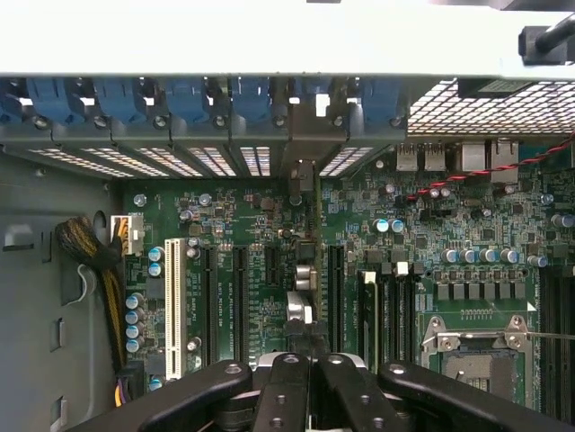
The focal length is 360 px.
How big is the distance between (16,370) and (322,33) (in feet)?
0.546

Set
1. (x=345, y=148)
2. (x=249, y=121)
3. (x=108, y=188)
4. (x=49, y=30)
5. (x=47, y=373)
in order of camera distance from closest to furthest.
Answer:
(x=49, y=30), (x=249, y=121), (x=345, y=148), (x=47, y=373), (x=108, y=188)

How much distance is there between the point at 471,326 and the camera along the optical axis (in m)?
0.232

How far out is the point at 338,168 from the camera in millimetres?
191

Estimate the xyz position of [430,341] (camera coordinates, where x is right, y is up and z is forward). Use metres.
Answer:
(0.094, -0.079, 0.230)

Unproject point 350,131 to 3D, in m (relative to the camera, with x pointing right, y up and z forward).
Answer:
(0.022, 0.031, 0.122)

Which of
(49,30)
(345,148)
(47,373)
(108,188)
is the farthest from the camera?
(108,188)

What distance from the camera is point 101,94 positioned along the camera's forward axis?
0.347 ft

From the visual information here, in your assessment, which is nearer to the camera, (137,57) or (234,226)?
(137,57)

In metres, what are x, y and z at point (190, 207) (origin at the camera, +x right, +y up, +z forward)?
(-0.061, 0.008, 0.226)

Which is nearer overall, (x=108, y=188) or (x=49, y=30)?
(x=49, y=30)

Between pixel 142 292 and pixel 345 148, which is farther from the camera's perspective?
pixel 142 292

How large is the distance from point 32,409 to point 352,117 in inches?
6.98

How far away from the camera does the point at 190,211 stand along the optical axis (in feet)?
0.741

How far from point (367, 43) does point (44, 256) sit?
15.8cm

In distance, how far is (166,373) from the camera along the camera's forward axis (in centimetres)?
21.2

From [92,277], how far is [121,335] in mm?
53

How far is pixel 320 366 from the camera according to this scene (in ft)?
0.353

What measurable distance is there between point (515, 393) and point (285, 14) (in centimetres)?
26.9

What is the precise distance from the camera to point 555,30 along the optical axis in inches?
3.10

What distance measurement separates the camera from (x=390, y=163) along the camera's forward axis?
227 mm

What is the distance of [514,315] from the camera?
233 millimetres

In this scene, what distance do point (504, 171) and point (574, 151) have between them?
49 millimetres
